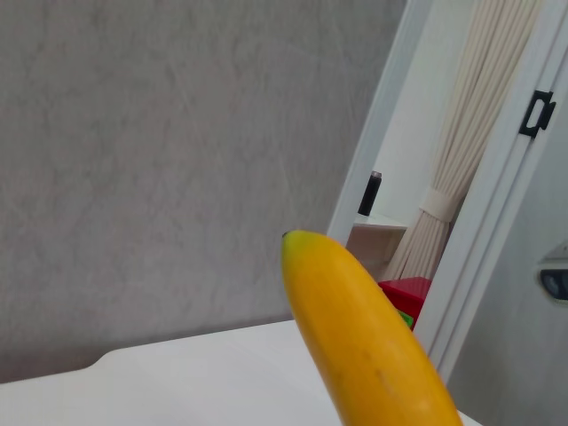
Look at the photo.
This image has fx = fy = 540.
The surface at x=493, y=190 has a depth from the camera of 36.2 inches.
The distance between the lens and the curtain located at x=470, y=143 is 60.8 inches.
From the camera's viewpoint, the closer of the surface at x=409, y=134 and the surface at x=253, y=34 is the surface at x=253, y=34.
